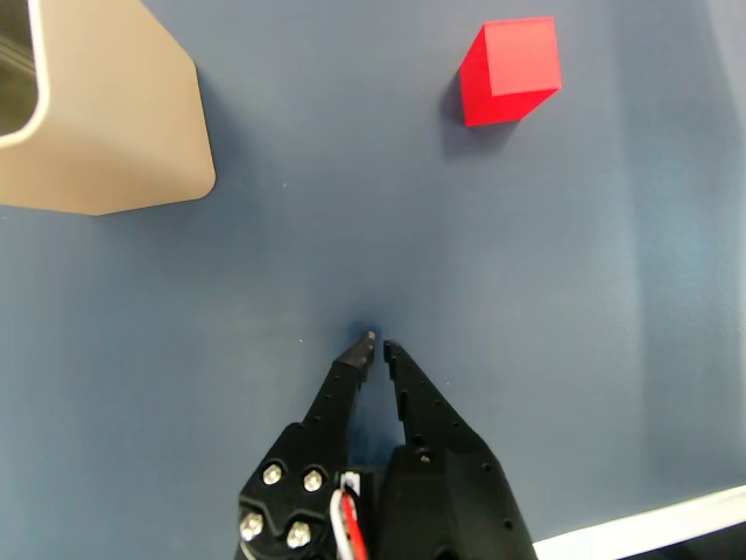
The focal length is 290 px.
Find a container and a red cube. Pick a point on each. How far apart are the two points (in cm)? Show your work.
Container: at (98, 116), depth ≈ 9.0 cm
Red cube: at (509, 71), depth ≈ 12.4 cm
Offset across the image ≈ 15.3 cm
Depth offset = 12.4 − 9.0 = 3.4 cm
Distance = √(offset across the image² + depth offset²) = √(15.3² + 3.4²) = 15.7 cm
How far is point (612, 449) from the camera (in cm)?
16.7
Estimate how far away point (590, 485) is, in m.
0.168
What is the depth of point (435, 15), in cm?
15.5
